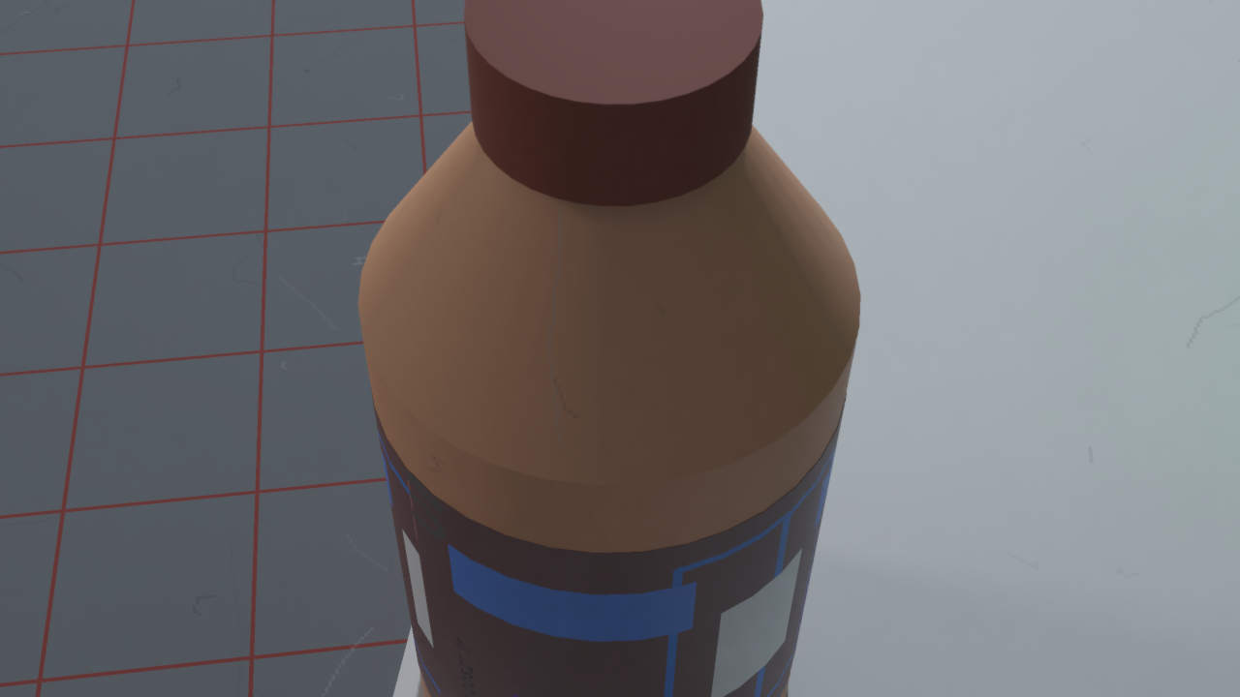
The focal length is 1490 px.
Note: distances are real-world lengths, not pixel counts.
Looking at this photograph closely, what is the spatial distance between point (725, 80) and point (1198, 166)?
22.3 centimetres

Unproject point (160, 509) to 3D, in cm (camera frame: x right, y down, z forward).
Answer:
(-8.2, 2.9, 26.7)

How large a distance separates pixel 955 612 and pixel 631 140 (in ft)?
0.459

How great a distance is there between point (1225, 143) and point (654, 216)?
0.229 m

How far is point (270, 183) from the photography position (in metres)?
0.325

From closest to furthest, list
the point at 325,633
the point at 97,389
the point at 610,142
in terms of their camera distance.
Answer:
1. the point at 610,142
2. the point at 325,633
3. the point at 97,389

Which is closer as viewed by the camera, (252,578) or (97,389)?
(252,578)

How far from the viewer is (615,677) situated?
19.0 cm

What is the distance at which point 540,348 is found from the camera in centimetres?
15.6

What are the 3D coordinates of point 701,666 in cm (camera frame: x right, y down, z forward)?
(1.1, 4.1, 19.3)

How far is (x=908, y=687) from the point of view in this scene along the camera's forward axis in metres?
0.244

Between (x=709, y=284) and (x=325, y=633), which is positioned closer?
(x=709, y=284)

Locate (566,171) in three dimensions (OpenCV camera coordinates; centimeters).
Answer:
(-0.5, -1.7, 14.7)

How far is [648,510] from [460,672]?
0.179 feet

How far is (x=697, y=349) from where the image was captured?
15.7cm

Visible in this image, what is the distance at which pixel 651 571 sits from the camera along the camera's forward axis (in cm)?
17.2

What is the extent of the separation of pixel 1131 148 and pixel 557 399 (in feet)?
0.724

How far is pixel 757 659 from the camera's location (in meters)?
0.202

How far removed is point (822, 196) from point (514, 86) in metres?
0.189

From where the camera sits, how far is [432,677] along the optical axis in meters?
0.217

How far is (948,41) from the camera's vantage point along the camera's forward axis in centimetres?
36.0

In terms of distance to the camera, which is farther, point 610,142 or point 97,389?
point 97,389

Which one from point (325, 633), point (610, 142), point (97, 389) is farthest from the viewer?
point (97, 389)
